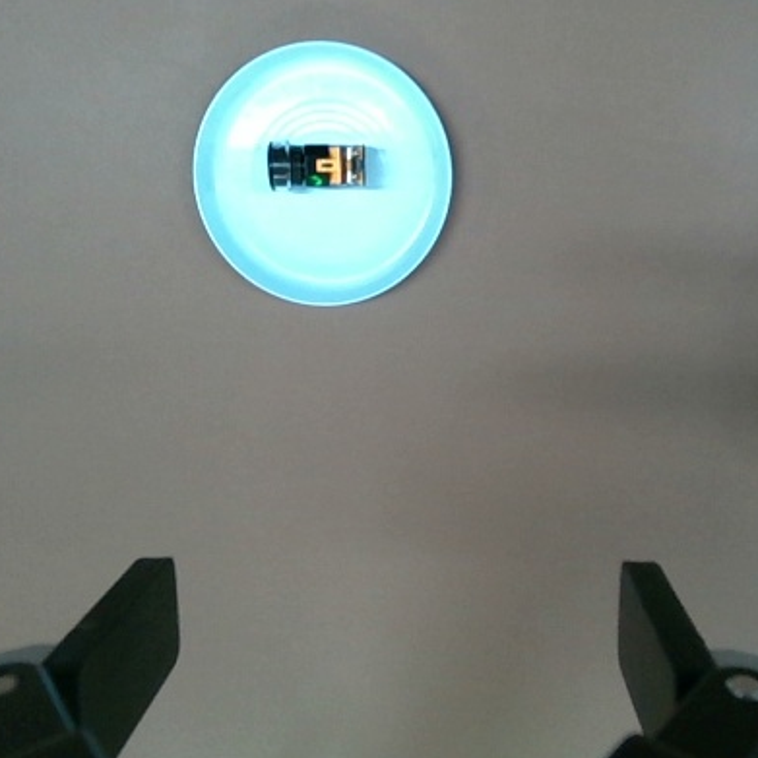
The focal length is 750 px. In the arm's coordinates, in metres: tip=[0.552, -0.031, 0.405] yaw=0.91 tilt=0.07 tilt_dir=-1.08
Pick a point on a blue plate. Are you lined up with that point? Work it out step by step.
Blue plate: at (320, 247)
Spot straight below the gripper: (449, 317)
Gap right in the image ≈ -0.094 m
Gap up in the image ≈ 0.055 m
Image right, in the arm's axes = (cos(yaw), sin(yaw)) = (cos(0.91), sin(0.91)) = (0.614, 0.790)
Image up, in the arm's axes = (-sin(yaw), cos(yaw)) = (-0.790, 0.614)
Move = gap right × image right + gap up × image up = -0.094 × (0.614, 0.790) + 0.055 × (-0.790, 0.614) = (-0.101, -0.040) m
New position = tip + move = (0.552, -0.031) + (-0.101, -0.040) = (0.451, -0.071) m
Length of the move = √((-0.101)² + (-0.040)²) = 0.109 m
Lined up (within 0.02 m)? 0.109 ≥ 0.02, so no
